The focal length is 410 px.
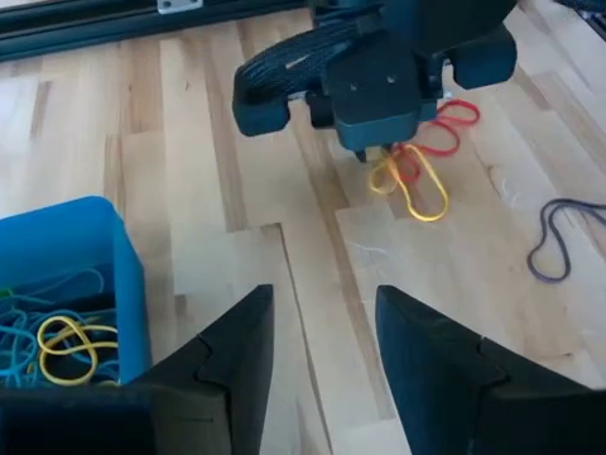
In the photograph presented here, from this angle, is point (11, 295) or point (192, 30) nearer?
point (11, 295)

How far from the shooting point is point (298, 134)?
1.219 feet

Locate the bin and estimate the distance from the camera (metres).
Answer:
[8, 253], 0.276 metres

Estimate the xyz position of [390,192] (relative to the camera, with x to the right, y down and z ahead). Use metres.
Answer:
(0.071, -0.028, 0.336)

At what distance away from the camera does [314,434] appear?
0.808 ft

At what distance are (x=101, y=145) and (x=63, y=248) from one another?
12.8 centimetres

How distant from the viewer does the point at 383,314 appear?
9.8 cm

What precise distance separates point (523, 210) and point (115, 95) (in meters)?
0.392

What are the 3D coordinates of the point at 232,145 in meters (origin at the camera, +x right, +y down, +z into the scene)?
(-0.063, -0.074, 0.368)

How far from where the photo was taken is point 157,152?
367mm

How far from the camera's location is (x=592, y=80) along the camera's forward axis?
1.294 feet

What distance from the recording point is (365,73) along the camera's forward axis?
232 mm

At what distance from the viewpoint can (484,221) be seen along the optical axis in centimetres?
31.9

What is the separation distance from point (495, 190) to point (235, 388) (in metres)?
0.324

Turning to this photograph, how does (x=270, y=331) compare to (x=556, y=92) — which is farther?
(x=556, y=92)

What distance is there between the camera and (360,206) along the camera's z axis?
1.081 ft

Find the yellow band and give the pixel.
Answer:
(418, 190)

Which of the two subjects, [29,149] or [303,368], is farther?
[29,149]

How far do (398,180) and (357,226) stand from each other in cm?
5.7
